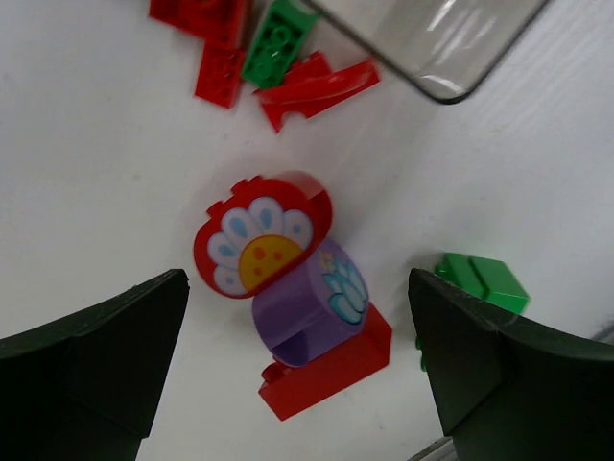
- Along the viewing direction, how far away is the purple disc located at (x=310, y=305)?
- Roughly 0.147 m
- Along the viewing direction, how far away is the spot at pixel (x=78, y=187)?
- Roughly 0.192 m
- Along the viewing direction, how far away is the spot at pixel (x=55, y=62)?
- Roughly 0.164 m
- Along the viewing direction, how far away is the spot at pixel (x=570, y=205)?
- Roughly 0.178 m
- Along the viewing direction, how far away is the spot at pixel (x=554, y=36)?
- Roughly 0.147 m
- Along the viewing direction, how far away is the spot at pixel (x=127, y=20)?
- Roughly 0.155 m
- camera to the spot at pixel (x=99, y=402) distance pls
- Roughly 0.090 m
- the depth at the spot at pixel (x=41, y=135)?
- Roughly 0.180 m
